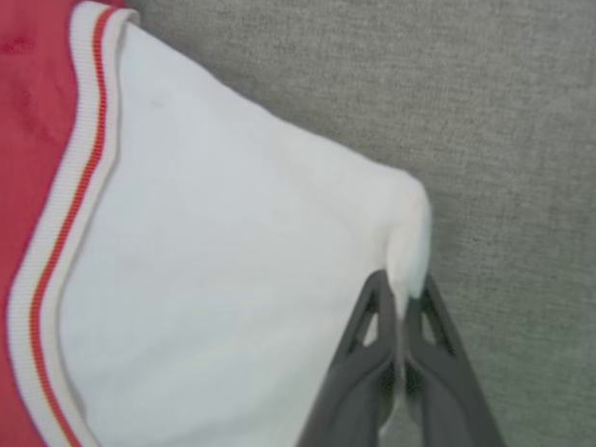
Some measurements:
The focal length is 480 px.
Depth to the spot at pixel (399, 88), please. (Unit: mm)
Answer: It's about 141 mm away.
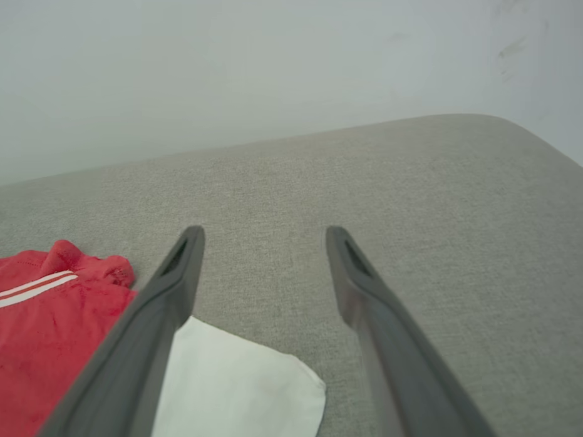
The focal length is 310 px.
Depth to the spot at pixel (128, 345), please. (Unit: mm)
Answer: It's about 61 mm away.
